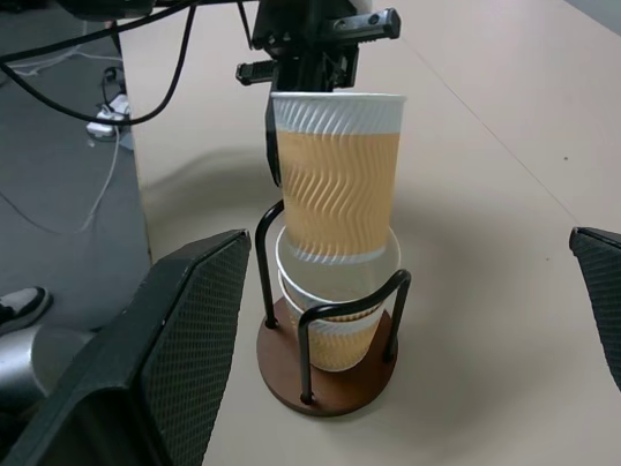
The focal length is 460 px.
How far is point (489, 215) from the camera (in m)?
0.44
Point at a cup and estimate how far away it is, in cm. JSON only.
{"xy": [337, 137], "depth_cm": 20.1}
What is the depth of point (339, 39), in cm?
25.0
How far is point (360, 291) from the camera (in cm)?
24.6
